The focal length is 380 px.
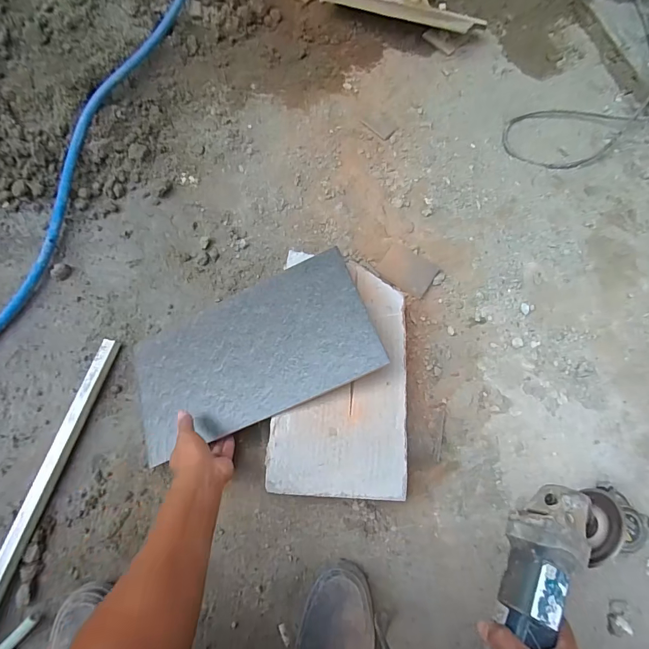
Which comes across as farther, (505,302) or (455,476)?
(505,302)

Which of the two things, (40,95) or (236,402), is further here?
(40,95)

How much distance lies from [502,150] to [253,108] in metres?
0.569

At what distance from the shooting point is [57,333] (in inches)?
26.98

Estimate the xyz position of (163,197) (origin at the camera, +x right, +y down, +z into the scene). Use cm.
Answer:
(-33.1, -26.1, 78.8)

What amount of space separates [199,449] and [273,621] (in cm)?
29.2

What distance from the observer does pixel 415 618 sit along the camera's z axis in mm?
557

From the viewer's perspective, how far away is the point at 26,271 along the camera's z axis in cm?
73.6

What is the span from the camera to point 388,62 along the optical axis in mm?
939

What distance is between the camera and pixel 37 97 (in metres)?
0.783

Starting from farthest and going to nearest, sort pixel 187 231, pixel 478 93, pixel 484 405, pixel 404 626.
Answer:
pixel 478 93 → pixel 187 231 → pixel 484 405 → pixel 404 626

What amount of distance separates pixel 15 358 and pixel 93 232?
0.912 feet

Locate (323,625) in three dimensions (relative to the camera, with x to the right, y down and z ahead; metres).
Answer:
(-0.001, 0.396, 0.504)

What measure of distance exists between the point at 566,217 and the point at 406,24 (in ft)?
2.123

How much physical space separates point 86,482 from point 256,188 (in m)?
0.623

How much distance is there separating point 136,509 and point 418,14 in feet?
4.056

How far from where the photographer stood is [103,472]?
2.008 feet

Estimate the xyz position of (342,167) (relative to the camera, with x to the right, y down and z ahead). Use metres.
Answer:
(0.038, -0.340, 0.831)

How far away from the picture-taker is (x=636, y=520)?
0.554 meters

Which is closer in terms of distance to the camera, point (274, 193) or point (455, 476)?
point (455, 476)

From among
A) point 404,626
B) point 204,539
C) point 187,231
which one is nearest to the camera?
point 204,539

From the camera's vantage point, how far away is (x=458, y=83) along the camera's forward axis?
92.2 centimetres

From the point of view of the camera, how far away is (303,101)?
89.1cm
